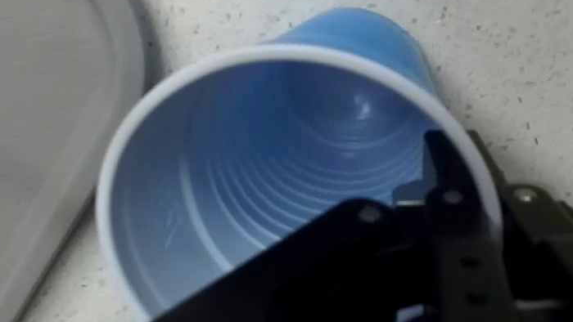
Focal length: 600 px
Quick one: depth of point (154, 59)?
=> roughly 24.5 centimeters
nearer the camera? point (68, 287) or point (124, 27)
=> point (124, 27)
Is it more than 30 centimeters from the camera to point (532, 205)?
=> no
